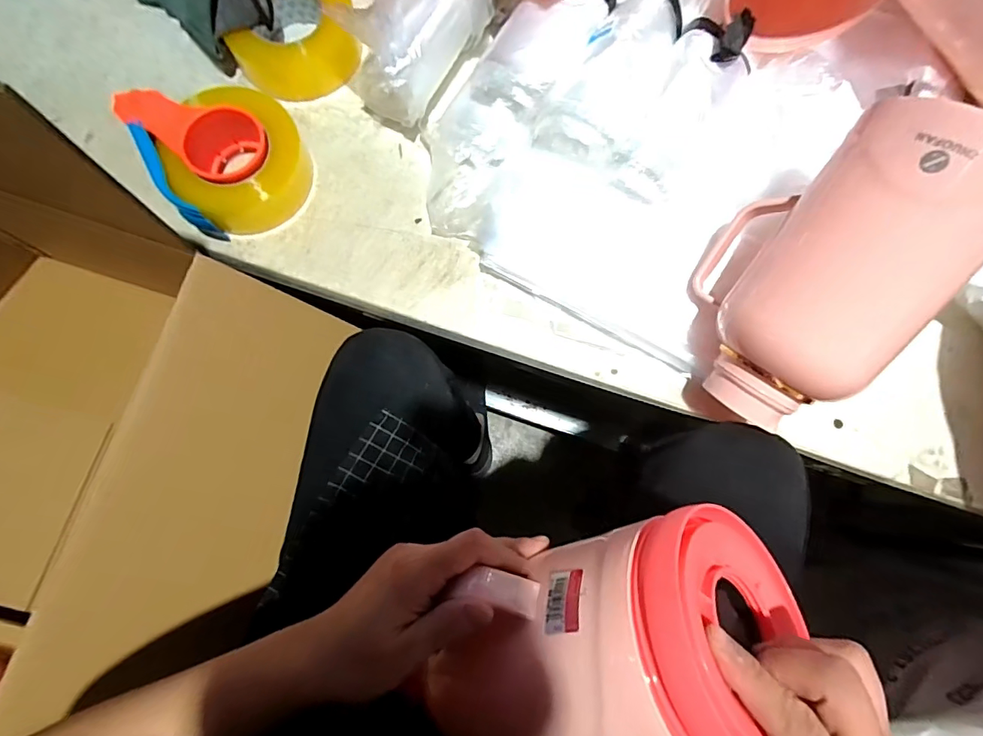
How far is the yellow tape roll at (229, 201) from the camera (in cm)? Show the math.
Opposite edges: (185, 101), (308, 199)
Actual span ~ 15.5 cm
Apparent span = sqrt((308 - 185)**2 + (199 - 101)**2) = 157 px
Focal length ~ 480 px
Depth = focal length * actual span / apparent span = 480 * 15.5 / 157 = 47.4 cm
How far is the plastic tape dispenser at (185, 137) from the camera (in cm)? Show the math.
Opposite edges: (112, 110), (268, 143)
Actual span ~ 15.7 cm
Apparent span = sqrt((268 - 112)**2 + (143 - 110)**2) = 159 px
Depth = focal length * actual span / apparent span = 480 * 15.7 / 159 = 47.4 cm
